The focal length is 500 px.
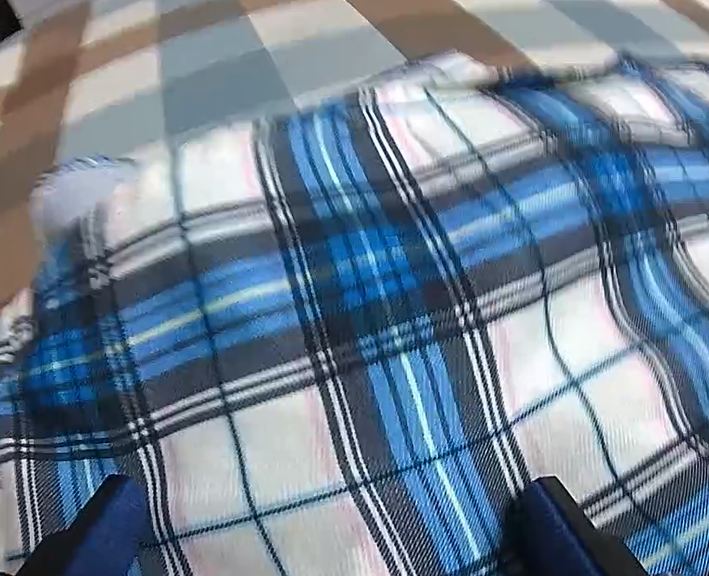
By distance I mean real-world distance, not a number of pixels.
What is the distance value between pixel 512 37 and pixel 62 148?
25.9 cm

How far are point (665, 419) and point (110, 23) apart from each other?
44.0 cm

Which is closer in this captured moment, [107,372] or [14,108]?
[107,372]

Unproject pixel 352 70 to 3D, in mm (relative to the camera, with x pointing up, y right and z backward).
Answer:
(113, 0, -242)

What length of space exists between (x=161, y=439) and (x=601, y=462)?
0.10 m

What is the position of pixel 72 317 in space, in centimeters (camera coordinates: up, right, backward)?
(-0.6, -7.7, -12.2)

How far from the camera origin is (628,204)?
0.13 m

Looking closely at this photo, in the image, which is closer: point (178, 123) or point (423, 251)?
point (423, 251)

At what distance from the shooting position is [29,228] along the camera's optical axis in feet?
0.66

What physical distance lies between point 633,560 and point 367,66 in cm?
24.1

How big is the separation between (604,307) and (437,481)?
64 mm

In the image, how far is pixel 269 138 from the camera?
0.14 metres

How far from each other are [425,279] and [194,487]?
0.07 m

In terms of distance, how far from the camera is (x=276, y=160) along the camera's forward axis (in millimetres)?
133

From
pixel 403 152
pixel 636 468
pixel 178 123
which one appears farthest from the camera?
pixel 178 123

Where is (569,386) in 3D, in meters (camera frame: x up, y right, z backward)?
(-0.023, 0.052, -0.112)

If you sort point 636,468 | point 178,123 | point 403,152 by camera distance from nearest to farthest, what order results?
point 636,468
point 403,152
point 178,123

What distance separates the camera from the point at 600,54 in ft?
0.80

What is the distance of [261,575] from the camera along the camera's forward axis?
93 mm

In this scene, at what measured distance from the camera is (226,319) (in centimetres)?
11.5

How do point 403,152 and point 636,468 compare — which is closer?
point 636,468

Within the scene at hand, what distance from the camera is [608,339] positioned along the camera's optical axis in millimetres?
117

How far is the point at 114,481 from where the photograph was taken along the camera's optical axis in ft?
0.31
